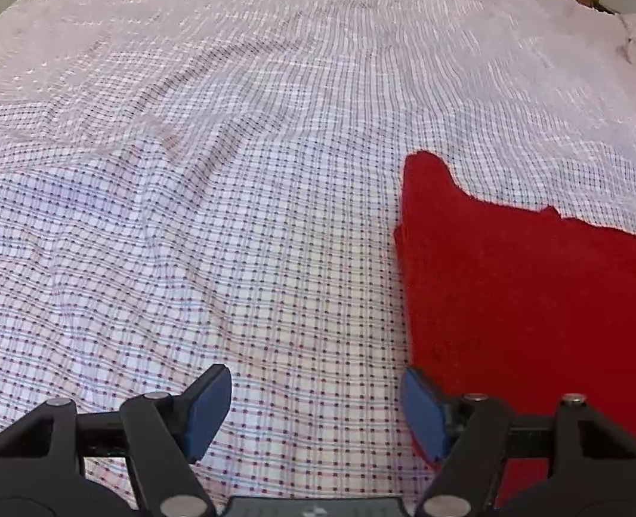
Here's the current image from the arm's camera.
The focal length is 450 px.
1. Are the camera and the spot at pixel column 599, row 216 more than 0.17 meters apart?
Yes.
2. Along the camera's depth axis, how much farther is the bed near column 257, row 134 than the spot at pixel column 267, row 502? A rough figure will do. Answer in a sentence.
The front-to-back separation from the spot at pixel column 267, row 502 back to the bed near column 257, row 134 is 0.30 meters.
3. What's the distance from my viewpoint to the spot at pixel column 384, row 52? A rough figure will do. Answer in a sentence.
The estimated depth of the spot at pixel column 384, row 52 from the camera is 0.53 meters.
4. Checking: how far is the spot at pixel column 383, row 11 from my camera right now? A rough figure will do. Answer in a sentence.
From where the picture was taken, the spot at pixel column 383, row 11 is about 0.65 meters away.
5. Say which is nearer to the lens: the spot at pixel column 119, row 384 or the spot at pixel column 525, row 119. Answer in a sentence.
Measured from the camera, the closer of the spot at pixel column 119, row 384 and the spot at pixel column 525, row 119 is the spot at pixel column 119, row 384.
